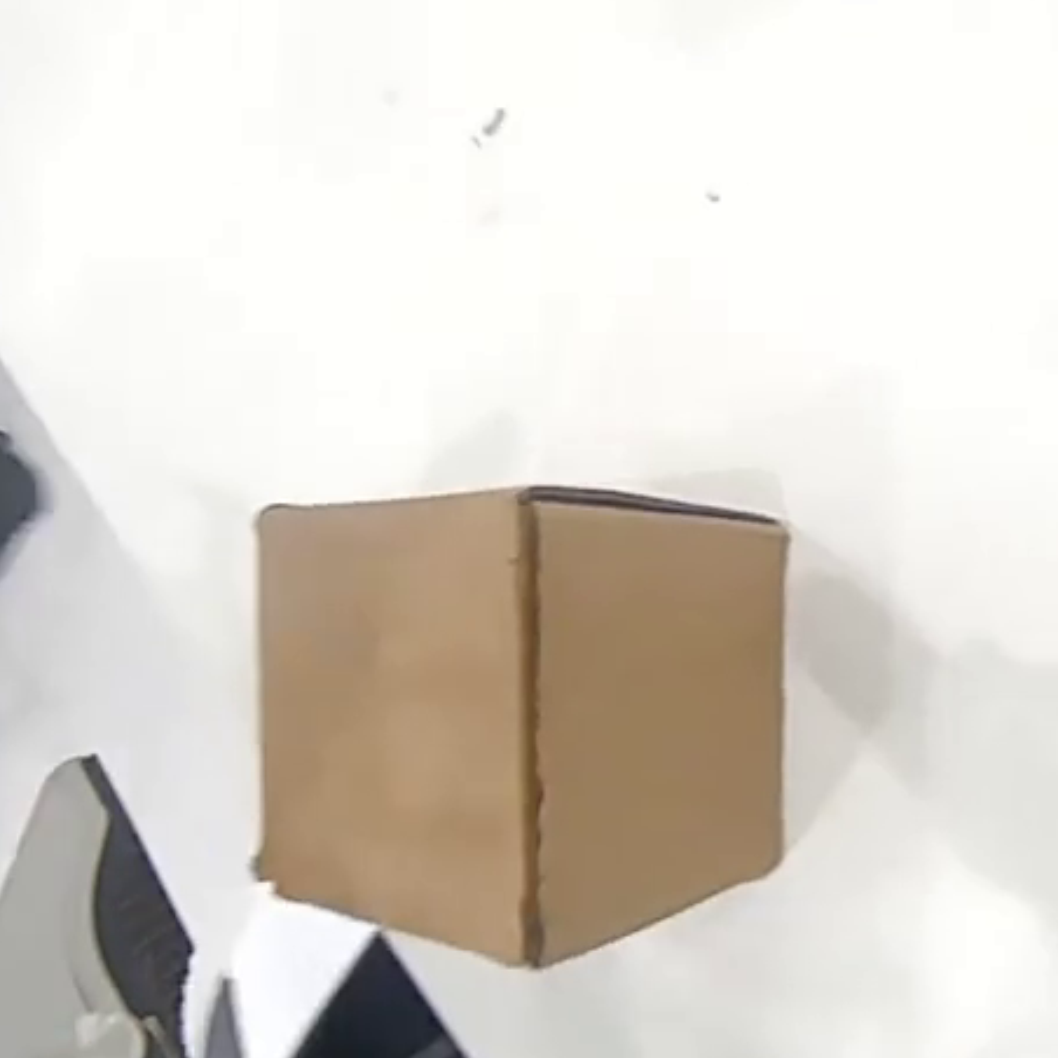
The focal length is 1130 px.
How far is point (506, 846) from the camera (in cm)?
19.0
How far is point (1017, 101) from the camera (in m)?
0.21
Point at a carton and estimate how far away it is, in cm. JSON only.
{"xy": [523, 724], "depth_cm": 18.6}
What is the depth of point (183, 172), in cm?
36.9
